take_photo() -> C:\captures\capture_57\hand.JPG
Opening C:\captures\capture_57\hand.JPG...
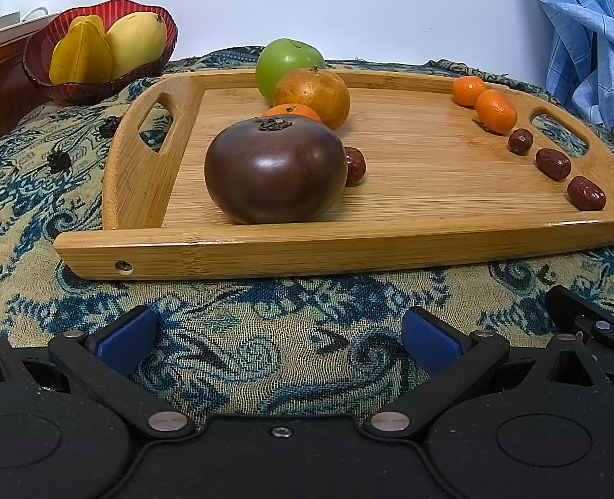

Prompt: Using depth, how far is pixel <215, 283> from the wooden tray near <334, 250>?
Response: 5.6cm

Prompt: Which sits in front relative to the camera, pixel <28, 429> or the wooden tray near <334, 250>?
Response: Pixel <28, 429>

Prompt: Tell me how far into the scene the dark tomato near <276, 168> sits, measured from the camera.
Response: 14.8cm

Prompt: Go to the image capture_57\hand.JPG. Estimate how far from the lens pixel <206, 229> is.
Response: 15.4cm

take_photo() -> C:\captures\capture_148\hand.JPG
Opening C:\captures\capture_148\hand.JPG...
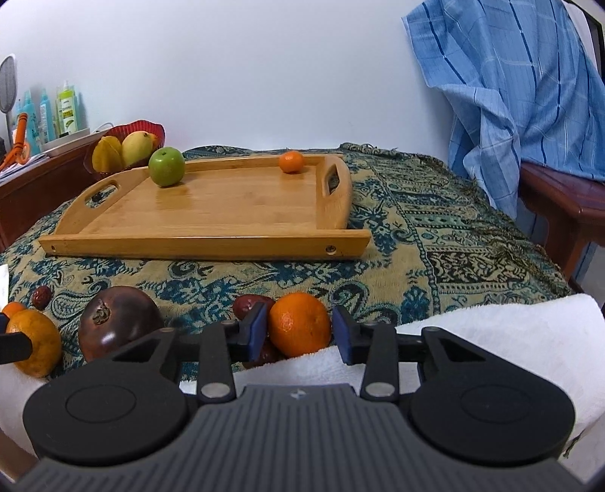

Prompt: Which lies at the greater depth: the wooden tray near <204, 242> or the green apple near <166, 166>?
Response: The green apple

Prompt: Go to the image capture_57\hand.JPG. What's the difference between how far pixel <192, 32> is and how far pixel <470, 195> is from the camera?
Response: 36.6cm

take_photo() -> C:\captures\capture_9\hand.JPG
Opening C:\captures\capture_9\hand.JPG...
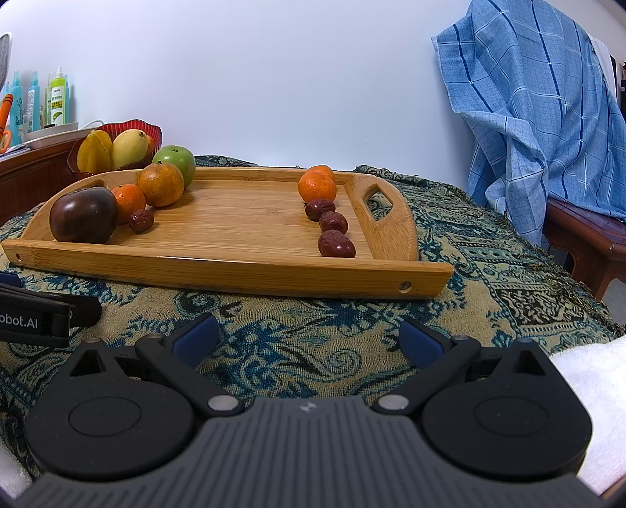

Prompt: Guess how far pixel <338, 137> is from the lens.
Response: 68.3cm

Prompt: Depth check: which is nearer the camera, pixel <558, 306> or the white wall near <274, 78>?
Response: Pixel <558, 306>

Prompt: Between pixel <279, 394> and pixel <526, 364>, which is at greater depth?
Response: Pixel <279, 394>

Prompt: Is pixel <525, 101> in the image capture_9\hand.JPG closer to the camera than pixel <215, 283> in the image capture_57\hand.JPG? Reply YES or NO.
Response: NO

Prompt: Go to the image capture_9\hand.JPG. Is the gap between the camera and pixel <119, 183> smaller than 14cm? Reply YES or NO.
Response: NO

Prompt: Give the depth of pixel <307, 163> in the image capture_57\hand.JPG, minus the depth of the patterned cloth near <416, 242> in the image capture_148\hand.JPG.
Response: -10.6cm

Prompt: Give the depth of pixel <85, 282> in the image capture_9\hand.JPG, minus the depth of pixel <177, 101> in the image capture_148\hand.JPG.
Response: -52.8cm

